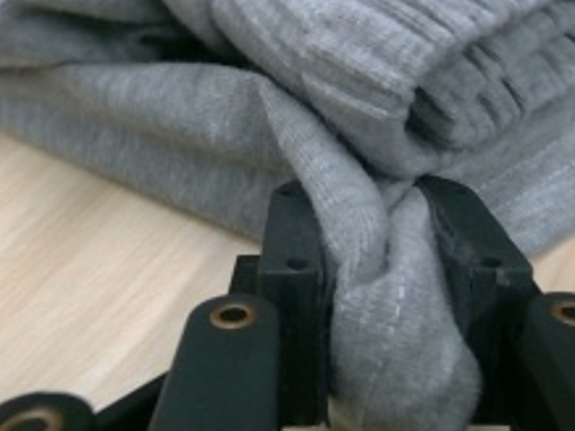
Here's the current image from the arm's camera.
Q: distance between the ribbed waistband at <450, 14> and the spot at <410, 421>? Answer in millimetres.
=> Approx. 58 mm
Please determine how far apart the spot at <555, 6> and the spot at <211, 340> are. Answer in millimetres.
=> Approx. 82 mm
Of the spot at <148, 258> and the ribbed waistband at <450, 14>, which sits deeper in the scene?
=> The spot at <148, 258>
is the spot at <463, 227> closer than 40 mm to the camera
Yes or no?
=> No
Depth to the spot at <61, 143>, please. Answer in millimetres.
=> Approx. 116 mm
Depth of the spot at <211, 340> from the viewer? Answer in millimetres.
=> Approx. 65 mm
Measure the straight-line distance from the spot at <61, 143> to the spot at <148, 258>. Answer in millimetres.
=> Approx. 29 mm
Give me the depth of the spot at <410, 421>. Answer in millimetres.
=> Approx. 72 mm
